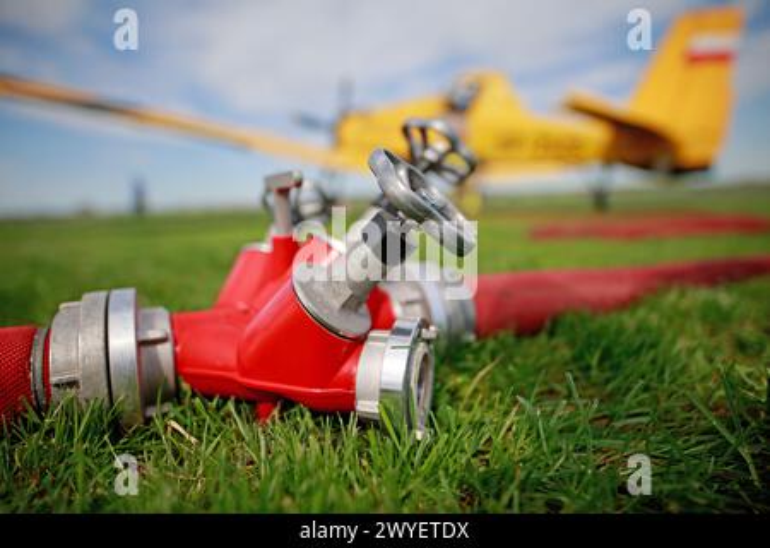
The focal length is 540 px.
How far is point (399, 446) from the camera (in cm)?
46.6
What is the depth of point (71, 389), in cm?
49.7
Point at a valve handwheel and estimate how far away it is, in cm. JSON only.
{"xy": [421, 202], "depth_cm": 42.2}
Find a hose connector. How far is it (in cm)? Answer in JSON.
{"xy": [112, 353], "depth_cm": 49.7}
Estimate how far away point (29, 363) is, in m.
0.51
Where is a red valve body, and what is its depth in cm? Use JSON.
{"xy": [267, 338], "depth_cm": 50.4}
